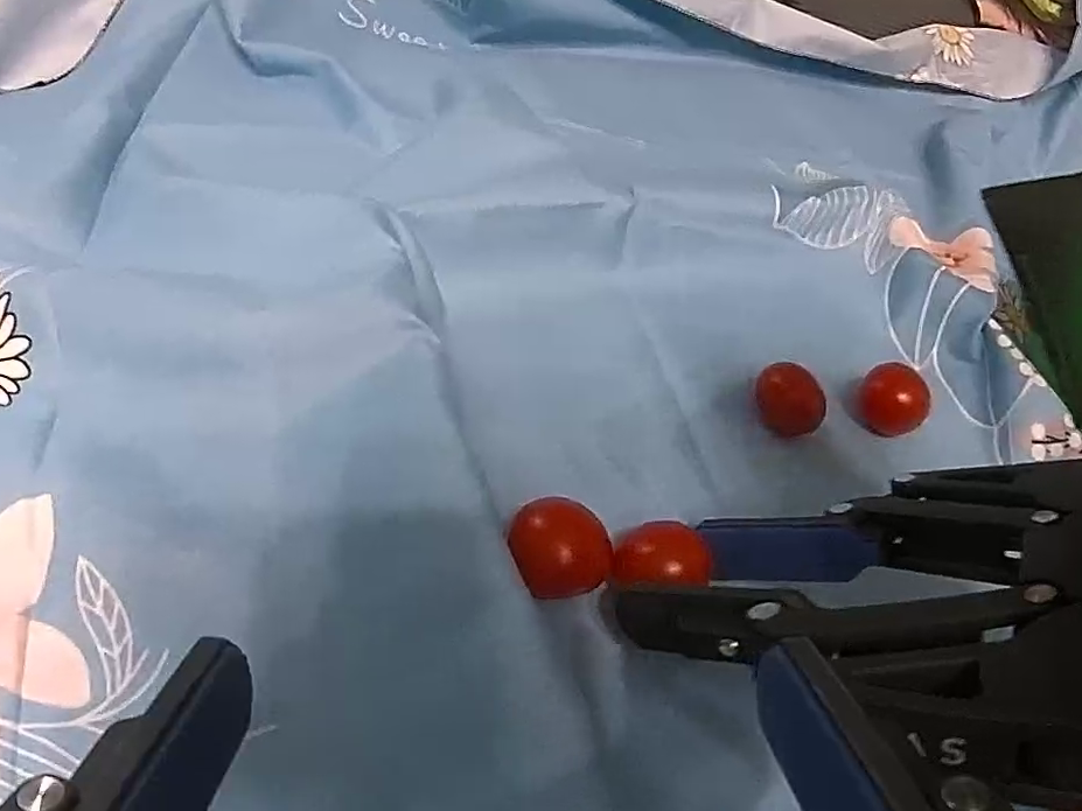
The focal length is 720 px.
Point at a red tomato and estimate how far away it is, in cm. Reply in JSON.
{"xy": [555, 537], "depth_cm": 19.4}
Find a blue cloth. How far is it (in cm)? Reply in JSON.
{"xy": [392, 226], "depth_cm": 25.1}
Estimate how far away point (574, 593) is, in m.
0.196
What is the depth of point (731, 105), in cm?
46.9
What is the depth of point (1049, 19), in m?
0.534
